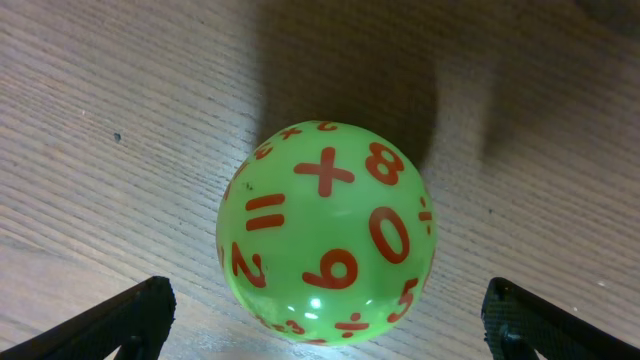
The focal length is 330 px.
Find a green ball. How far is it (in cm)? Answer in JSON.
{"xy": [325, 244], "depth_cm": 7.1}
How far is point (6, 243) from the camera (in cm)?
16.8
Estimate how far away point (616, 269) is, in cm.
13.4
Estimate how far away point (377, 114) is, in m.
0.122
